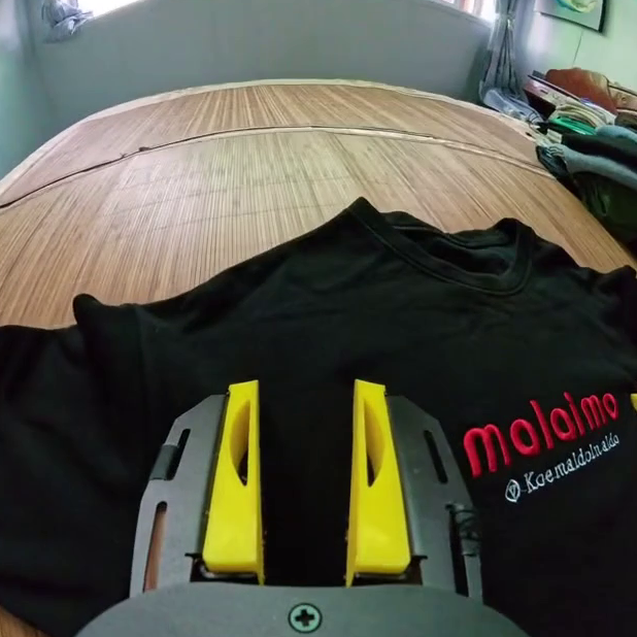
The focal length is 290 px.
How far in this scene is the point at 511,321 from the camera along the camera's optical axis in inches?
11.32

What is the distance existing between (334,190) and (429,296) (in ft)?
0.793

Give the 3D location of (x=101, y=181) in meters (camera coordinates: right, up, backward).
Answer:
(-0.432, 0.313, -0.483)

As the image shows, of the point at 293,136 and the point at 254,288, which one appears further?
the point at 293,136

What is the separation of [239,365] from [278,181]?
33.9cm

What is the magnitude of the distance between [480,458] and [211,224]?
1.290ft

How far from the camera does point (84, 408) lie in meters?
0.183

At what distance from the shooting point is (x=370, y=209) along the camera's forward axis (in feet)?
1.109

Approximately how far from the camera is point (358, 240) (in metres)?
0.328

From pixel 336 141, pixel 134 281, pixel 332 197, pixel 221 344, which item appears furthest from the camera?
pixel 336 141

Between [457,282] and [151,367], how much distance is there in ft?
1.031

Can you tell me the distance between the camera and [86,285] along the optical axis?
0.298 m

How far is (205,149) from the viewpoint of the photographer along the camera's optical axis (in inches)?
21.20

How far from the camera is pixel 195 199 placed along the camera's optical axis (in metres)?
0.409

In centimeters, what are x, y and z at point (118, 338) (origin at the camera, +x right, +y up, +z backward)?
(-17.2, -0.9, -21.7)

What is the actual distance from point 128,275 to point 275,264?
0.589ft

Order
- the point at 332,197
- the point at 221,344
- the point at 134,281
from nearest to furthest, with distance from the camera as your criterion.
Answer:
the point at 221,344 < the point at 134,281 < the point at 332,197

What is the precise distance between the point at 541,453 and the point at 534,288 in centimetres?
23.1

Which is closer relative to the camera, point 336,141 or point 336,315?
point 336,315

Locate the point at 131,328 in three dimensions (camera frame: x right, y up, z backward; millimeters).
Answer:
(-163, -1, -226)

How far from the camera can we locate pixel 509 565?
0.130m

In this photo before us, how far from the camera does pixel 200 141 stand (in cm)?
57.6

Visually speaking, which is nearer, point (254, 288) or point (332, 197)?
point (254, 288)
